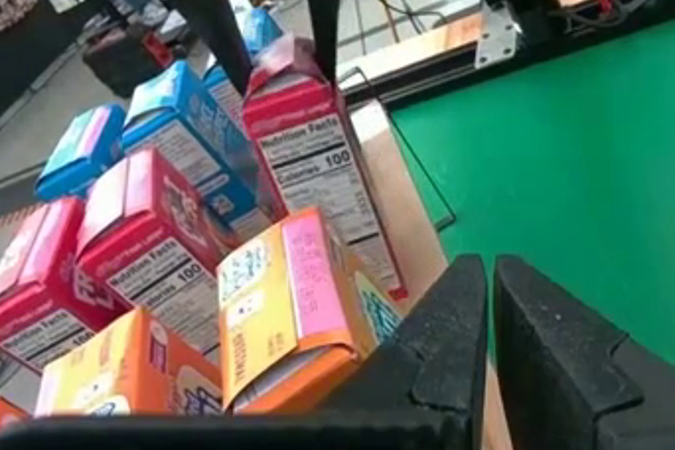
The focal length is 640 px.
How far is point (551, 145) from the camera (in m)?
0.612
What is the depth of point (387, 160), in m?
0.449
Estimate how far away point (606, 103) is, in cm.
61.7
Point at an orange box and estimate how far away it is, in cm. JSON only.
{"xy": [137, 372], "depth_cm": 19.8}
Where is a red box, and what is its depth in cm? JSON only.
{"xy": [299, 125], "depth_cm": 27.9}
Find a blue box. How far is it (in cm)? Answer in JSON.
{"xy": [83, 156], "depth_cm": 37.1}
